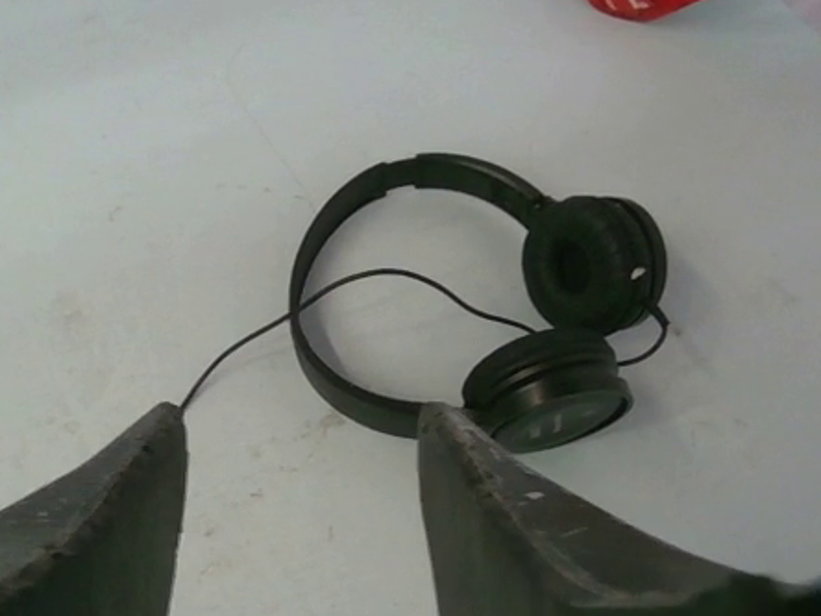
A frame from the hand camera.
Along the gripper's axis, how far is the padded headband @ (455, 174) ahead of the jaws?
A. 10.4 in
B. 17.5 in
A
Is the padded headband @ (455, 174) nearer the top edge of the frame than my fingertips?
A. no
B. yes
B
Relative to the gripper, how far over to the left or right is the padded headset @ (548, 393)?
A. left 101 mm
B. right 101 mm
B
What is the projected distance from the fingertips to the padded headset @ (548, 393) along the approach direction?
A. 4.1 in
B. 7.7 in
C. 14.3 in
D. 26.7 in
A
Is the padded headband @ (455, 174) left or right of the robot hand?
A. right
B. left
A
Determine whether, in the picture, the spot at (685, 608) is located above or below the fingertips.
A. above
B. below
B
